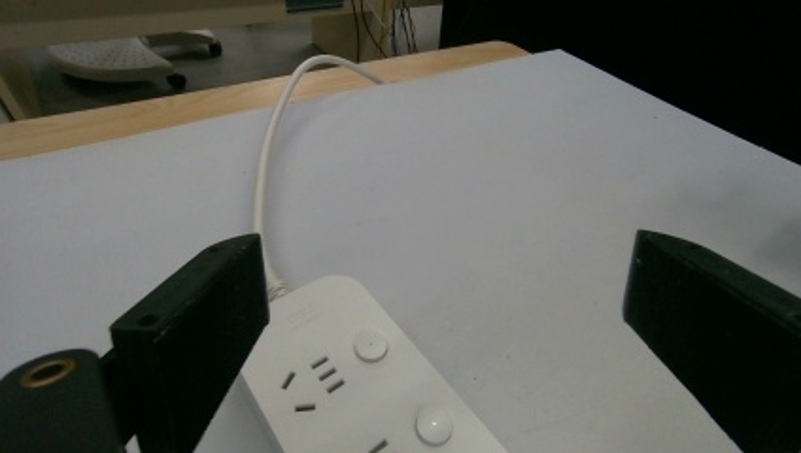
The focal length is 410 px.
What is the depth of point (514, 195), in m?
0.318
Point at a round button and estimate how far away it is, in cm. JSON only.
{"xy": [435, 421], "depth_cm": 16.0}
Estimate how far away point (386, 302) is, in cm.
23.5
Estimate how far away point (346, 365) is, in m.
0.173
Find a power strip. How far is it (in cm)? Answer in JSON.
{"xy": [352, 393], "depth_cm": 16.5}
